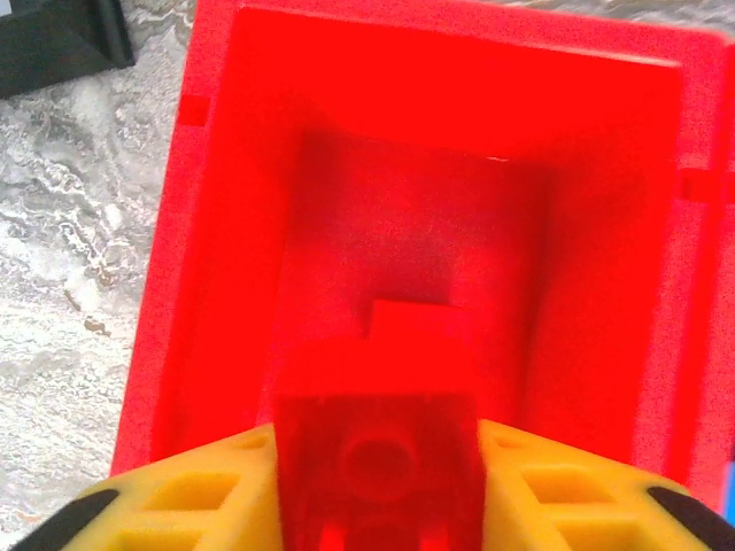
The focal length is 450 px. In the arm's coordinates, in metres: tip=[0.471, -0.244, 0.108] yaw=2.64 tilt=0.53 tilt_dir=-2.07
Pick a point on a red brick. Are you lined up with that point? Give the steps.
Red brick: pixel (377, 471)
Where the gripper would land: (379, 445)
Error right in the picture ≈ 0.000 m
Error up in the picture ≈ 0.004 m
Picture right, in the arm's axes = (cos(yaw), sin(yaw)) = (cos(2.64), sin(2.64)) = (-0.877, 0.481)
Picture up, in the arm's axes = (-sin(yaw), cos(yaw)) = (-0.481, -0.877)
Move = error right × picture right + error up × picture up = 0.000 × (-0.877, 0.481) + 0.004 × (-0.481, -0.877) = (-0.002, -0.004) m
Goal = tip + move = (0.471, -0.244) + (-0.002, -0.004) = (0.469, -0.248) m
Distance to move = √((-0.002)² + (-0.004)²) = 0.004 m
Lined up (within 0.02 m)? 0.004 < 0.02, so yes
